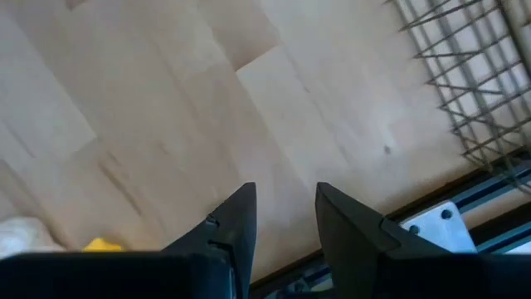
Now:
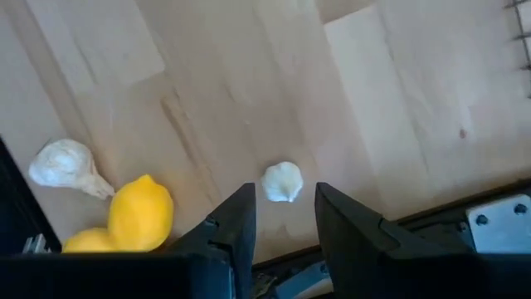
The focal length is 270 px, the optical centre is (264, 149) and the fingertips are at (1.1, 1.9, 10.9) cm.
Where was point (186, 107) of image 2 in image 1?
[124, 166]
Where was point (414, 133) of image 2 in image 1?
[344, 157]
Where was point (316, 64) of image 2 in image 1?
[236, 108]
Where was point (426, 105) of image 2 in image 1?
[349, 130]
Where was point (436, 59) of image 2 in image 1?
[348, 86]
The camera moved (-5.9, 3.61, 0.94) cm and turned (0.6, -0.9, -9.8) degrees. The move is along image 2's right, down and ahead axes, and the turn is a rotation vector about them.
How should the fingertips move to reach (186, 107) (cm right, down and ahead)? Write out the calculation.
In image 1: (124, 166)
Lens distortion: small
Without the rotation = (124, 166) rotated by (-0.6, 0.9, 9.8) degrees = (128, 145)
Parallax in x = 128 − 186 = -58 px
Pixels from centre = 128 − 264 = -136 px
Depth = (focal length × move right − pixels from centre × move ahead) ÷ parallax = (270 × (-5.9) − (-136) × 0.94) ÷ (-58) = (-1593 − (-127.84)) ÷ (-58) = -1465.16 ÷ (-58) = 25.3 cm
Right of the camera = (x − centre x) × depth ÷ focal length = (186 − 264) × 25.3 ÷ 270 = -7.3 cm
Down from the camera = (y − centre y) × depth ÷ focal length = (107 − 149) × 25.3 ÷ 270 = -3.9 cm
Offset = (right, down, depth) − fingertips = (-7.3, -3.9, 25.3) − (1.1, 1.9, 10.9) = (-8.4, -5.8, 14.4) cm
Between the fingers? no
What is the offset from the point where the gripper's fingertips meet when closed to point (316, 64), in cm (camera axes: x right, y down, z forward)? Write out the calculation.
In image 1: (236, 108)
Lens distortion: small
Without the rotation = (236, 108) rotated by (-0.6, 0.9, 9.8) degrees = (247, 107)
Parallax in x = 247 − 316 = -69 px
Pixels from centre = 247 − 264 = -17 px
Depth = (focal length × move right − pixels from centre × move ahead) ÷ parallax = (270 × (-5.9) − (-17) × 0.94) ÷ (-69) = (-1593 − (-15.98)) ÷ (-69) = -1577.02 ÷ (-69) = 22.9 cm
Right of the camera = (x − centre x) × depth ÷ focal length = (316 − 264) × 22.9 ÷ 270 = 4.4 cm
Down from the camera = (y − centre y) × depth ÷ focal length = (64 − 149) × 22.9 ÷ 270 = -7.2 cm
Offset = (right, down, depth) − fingertips = (4.4, -7.2, 22.9) − (1.1, 1.9, 10.9) = (3.3, -9.1, 12.0) cm
Between the fingers? no
